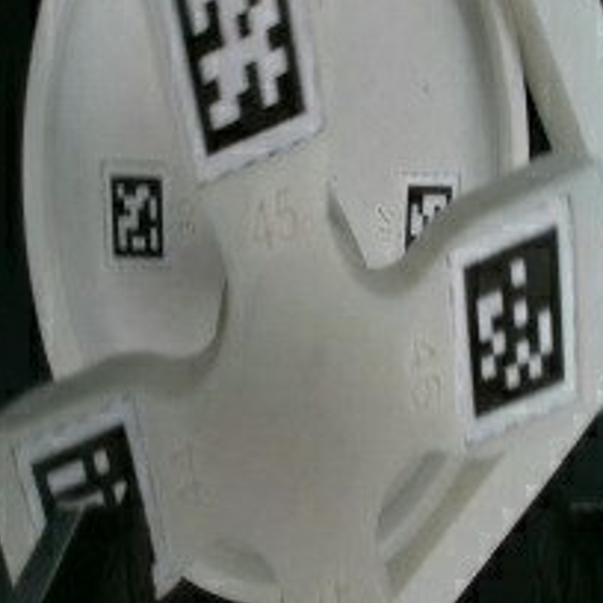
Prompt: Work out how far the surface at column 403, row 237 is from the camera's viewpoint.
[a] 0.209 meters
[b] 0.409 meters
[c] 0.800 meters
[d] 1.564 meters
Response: [a]

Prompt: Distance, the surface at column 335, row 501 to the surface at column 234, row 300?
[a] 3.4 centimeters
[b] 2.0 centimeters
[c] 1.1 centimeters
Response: [a]

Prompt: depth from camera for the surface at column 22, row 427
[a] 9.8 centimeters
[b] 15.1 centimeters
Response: [a]

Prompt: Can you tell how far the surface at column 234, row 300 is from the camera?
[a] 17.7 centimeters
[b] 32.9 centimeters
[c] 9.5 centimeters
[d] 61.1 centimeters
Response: [c]

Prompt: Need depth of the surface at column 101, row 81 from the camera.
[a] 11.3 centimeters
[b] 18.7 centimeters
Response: [b]

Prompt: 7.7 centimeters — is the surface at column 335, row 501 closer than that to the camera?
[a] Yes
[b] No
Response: [b]

